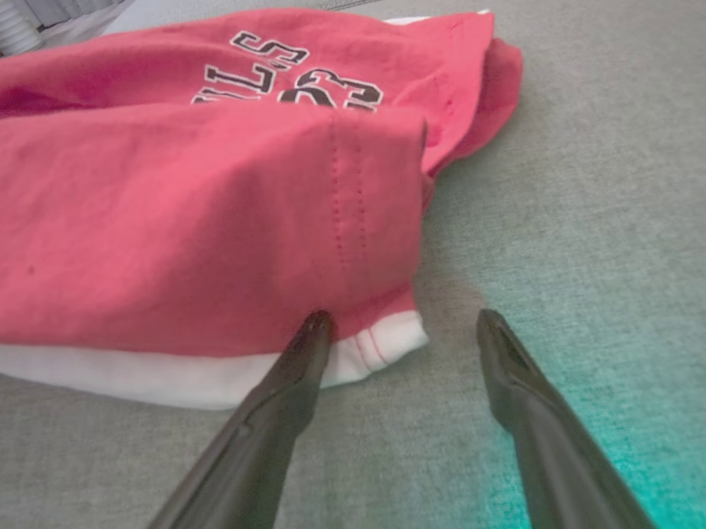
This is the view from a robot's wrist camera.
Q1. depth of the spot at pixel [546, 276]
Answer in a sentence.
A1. The distance between the camera and the spot at pixel [546, 276] comes out to 9.6 cm.

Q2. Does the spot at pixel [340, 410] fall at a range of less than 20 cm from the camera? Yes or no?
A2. yes

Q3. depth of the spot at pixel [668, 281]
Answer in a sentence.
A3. The camera depth at the spot at pixel [668, 281] is 8.6 cm.

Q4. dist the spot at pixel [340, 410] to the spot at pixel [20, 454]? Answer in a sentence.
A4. A string stretched from the spot at pixel [340, 410] to the spot at pixel [20, 454] would measure 9.8 cm.

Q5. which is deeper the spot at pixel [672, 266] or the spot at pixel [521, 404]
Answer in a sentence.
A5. Between the spot at pixel [672, 266] and the spot at pixel [521, 404], the more distant from the lens is the spot at pixel [672, 266].

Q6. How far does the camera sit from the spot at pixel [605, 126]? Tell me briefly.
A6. The depth of the spot at pixel [605, 126] is 12.8 cm.

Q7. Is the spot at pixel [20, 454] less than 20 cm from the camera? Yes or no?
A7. yes

